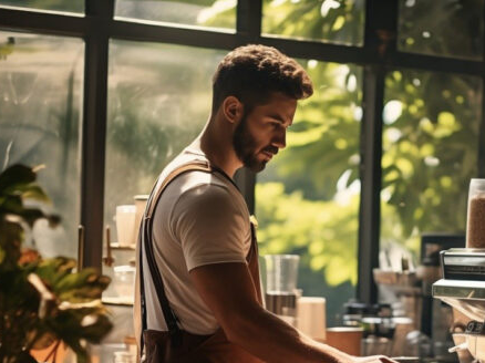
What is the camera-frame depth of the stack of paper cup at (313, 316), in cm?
437.5
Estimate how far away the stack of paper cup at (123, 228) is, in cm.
451.6
